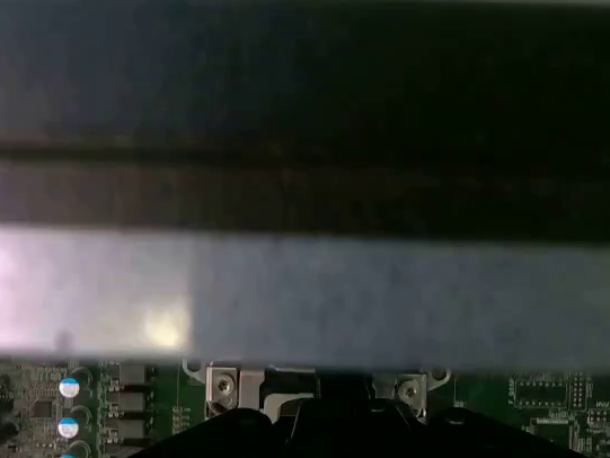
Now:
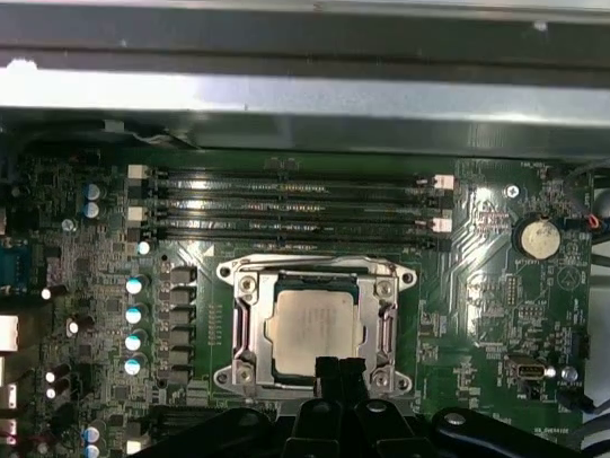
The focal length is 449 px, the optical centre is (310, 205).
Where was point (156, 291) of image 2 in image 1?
[102, 390]
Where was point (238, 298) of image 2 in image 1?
[211, 402]
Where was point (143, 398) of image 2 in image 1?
out of view
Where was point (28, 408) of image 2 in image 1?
out of view
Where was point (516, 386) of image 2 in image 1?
out of view
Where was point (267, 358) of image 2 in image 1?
out of view
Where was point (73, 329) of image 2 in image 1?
out of view
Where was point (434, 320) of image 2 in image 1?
hidden
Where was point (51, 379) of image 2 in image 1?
out of view
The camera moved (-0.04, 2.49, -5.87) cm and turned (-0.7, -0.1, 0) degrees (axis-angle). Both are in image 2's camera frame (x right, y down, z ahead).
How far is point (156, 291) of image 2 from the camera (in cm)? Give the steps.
In image 1: (102, 390)
Lens distortion: small
Corrected for the turn = (102, 390) rotated by (0.7, 0.1, 0) degrees = (104, 383)
Parallax in y = 383 − 291 = 92 px
Pixels from centre = 383 − 205 = 178 px
Depth = (focal length × move down − pixels from centre × move ahead) / parallax = (449 × 2.49 − 178 × (-5.87)) / 92 = (1118.01 − (-1044.86)) / 92 = 2162.87 / 92 = 23.5 cm
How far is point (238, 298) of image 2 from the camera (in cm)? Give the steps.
In image 1: (211, 402)
Lens distortion: small
Corrected for the turn = (211, 402) rotated by (0.7, 0.1, 0) degrees = (212, 395)
Parallax in y = 395 − 298 = 97 px
Pixels from centre = 395 − 205 = 190 px
Depth = (focal length × move down − pixels from centre × move ahead) / parallax = (449 × 2.49 − 190 × (-5.87)) / 97 = (1118.01 − (-1115.3)) / 97 = 2233.31 / 97 = 23.0 cm
